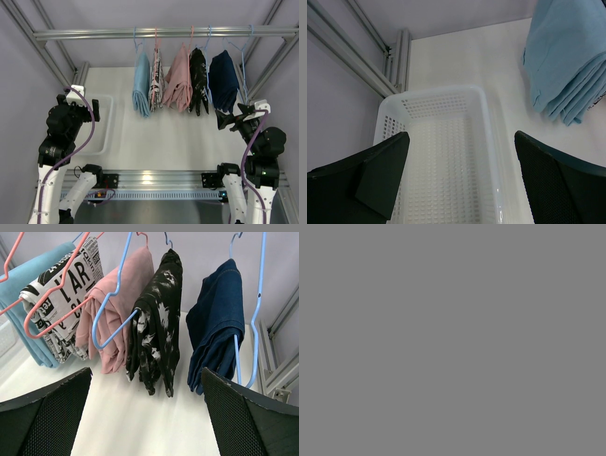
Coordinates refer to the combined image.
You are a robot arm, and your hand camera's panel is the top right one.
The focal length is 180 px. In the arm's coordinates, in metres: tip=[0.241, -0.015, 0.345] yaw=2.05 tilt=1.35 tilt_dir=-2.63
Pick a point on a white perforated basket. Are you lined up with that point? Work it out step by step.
White perforated basket: pixel (442, 93)
Spot straight below the gripper: (481, 181)
Gap right in the image: about -0.082 m
Gap up in the image: about 0.198 m
Image right, in the arm's axes = (cos(yaw), sin(yaw)) = (cos(2.05), sin(2.05)) = (-0.461, 0.887)
Image up, in the arm's axes = (-sin(yaw), cos(yaw)) = (-0.887, -0.461)
Move = gap right * image right + gap up * image up = -0.082 * (-0.461, 0.887) + 0.198 * (-0.887, -0.461) = (-0.138, -0.164) m
Goal = tip + move = (0.241, -0.015) + (-0.138, -0.164) = (0.103, -0.179) m
Length of the move = sqrt((-0.138)^2 + (-0.164)^2) = 0.214 m
Lined up (within 0.02 m)? 0.214 >= 0.02, so no
